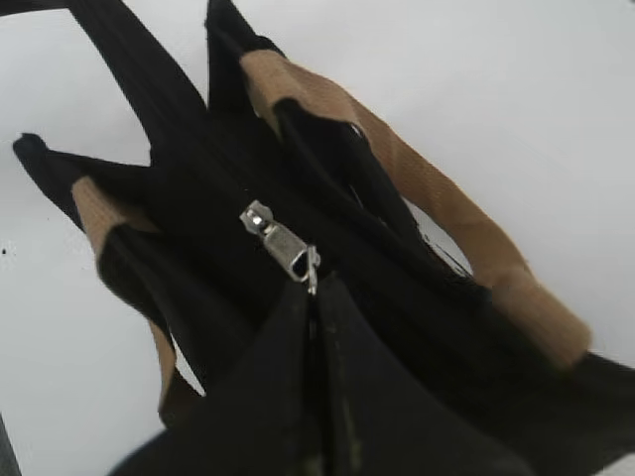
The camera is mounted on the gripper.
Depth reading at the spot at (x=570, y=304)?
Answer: The spot at (x=570, y=304) lies at roughly 288 millimetres from the camera.
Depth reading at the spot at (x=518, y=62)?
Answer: The spot at (x=518, y=62) lies at roughly 363 millimetres from the camera.
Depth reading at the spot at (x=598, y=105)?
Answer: The spot at (x=598, y=105) lies at roughly 332 millimetres from the camera.
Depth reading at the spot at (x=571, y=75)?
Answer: The spot at (x=571, y=75) lies at roughly 346 millimetres from the camera.
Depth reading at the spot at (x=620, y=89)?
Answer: The spot at (x=620, y=89) lies at roughly 332 millimetres from the camera.
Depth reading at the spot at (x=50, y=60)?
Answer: The spot at (x=50, y=60) lies at roughly 486 millimetres from the camera.
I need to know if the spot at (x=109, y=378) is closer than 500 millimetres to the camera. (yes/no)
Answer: Yes
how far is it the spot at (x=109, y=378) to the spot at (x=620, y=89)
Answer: The straight-line distance between the spot at (x=109, y=378) and the spot at (x=620, y=89) is 403 millimetres.
